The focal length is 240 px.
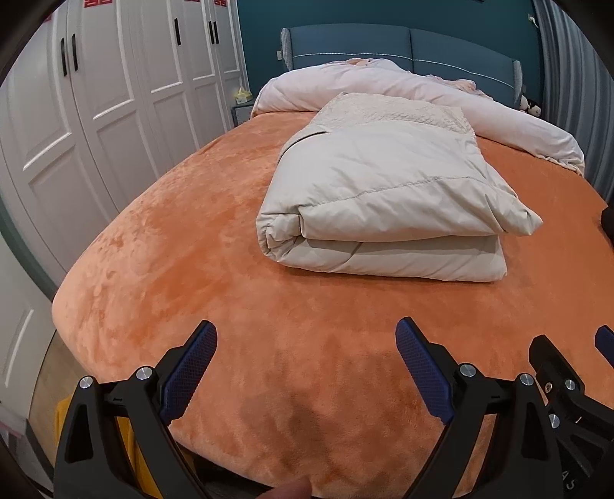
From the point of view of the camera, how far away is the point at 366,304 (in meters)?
0.206

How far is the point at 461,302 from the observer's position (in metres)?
0.193

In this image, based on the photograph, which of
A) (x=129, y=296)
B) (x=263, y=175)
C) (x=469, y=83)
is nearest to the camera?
(x=129, y=296)

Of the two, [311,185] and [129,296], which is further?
[129,296]

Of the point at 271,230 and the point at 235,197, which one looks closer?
the point at 271,230

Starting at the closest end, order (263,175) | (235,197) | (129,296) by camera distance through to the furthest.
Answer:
(129,296) → (235,197) → (263,175)

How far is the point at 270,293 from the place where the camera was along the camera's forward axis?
22.3cm

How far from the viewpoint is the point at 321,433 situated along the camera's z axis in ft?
0.430

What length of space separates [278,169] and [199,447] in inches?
10.18

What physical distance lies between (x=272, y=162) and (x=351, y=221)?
35.5cm

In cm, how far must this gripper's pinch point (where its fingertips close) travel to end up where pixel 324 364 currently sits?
6.2

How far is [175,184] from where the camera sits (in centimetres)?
44.5

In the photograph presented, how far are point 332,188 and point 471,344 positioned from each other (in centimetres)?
17.8

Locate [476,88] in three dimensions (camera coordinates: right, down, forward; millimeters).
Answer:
(1162, -1172, 1003)

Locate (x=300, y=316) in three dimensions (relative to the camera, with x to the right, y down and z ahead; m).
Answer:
(-0.007, 0.051, 0.202)

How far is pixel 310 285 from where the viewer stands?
0.226 metres

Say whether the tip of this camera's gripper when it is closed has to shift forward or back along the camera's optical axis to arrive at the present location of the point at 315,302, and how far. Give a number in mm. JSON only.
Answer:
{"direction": "forward", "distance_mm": 82}

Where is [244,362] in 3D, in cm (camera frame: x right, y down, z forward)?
(-5.2, 8.4, 17.4)

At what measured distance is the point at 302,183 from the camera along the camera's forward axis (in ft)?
0.603

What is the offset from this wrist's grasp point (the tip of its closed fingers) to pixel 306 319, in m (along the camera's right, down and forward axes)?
(-0.002, 0.018, 0.070)

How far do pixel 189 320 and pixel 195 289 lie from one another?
3.9cm

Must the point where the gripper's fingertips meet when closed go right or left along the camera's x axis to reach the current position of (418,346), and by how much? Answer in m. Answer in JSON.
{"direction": "right", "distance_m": 0.045}

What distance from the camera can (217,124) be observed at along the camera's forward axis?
4.820 feet

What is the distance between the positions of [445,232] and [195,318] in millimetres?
232

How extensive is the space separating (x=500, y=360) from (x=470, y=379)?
14.6 centimetres

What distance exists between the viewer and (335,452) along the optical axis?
120 millimetres

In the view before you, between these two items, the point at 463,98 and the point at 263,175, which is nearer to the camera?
the point at 263,175
